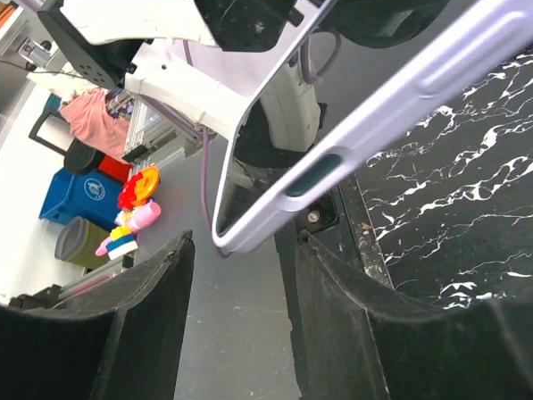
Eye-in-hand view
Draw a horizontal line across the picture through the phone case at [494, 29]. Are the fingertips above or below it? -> below
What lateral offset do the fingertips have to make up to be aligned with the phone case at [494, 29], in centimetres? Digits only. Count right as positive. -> 4.2
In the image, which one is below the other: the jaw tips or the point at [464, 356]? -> the point at [464, 356]
